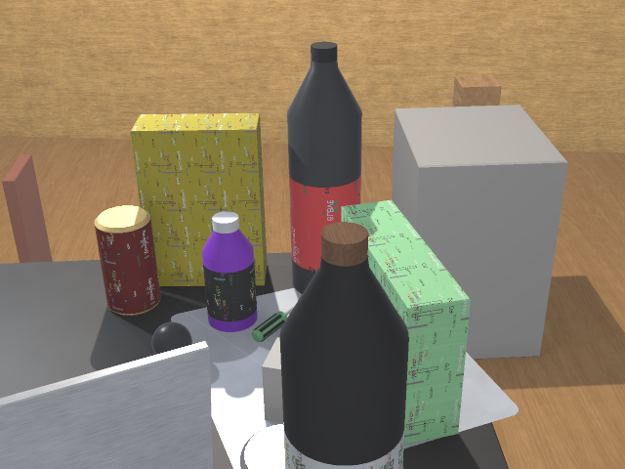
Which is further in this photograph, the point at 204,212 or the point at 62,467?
the point at 204,212

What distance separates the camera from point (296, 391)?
0.534m

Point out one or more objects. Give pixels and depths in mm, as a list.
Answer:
- screwdriver (270, 325): 938 mm
- bottle (229, 276): 916 mm

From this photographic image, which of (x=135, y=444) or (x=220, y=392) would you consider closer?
(x=135, y=444)

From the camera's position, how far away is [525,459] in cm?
205.5

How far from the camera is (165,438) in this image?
60.0 cm

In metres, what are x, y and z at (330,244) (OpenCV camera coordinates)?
(0.011, 0.006, 0.501)

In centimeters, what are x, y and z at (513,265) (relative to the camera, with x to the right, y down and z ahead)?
(56.8, 8.7, 227.2)

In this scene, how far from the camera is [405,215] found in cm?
237.1

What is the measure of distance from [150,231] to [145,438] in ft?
1.335

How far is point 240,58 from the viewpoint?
380.1 centimetres

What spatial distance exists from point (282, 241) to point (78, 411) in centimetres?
255.1

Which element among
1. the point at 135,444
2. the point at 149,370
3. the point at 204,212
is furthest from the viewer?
the point at 204,212

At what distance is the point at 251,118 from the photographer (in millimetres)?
974

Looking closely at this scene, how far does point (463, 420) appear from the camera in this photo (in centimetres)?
81.1

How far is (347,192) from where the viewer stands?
95.1 centimetres

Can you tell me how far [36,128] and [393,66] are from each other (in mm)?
1832

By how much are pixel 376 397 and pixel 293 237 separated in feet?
1.614
